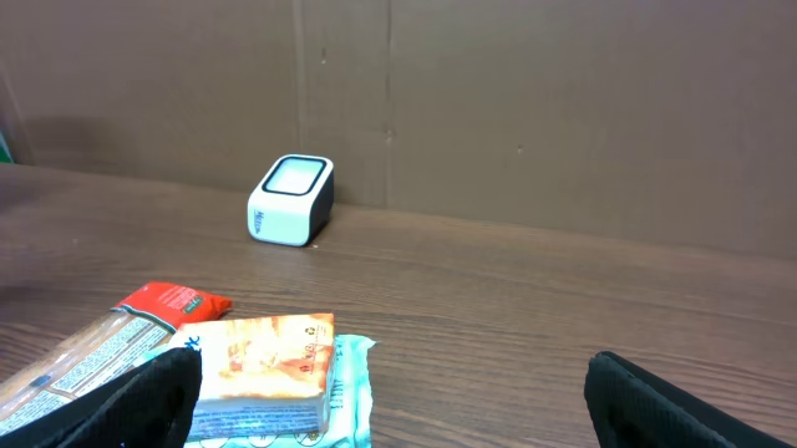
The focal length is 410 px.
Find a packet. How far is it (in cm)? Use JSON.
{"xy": [95, 355], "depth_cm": 30.4}
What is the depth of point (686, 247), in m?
0.563
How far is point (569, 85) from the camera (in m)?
0.523
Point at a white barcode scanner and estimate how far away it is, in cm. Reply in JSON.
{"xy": [292, 198], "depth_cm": 52.2}
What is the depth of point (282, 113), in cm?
64.2
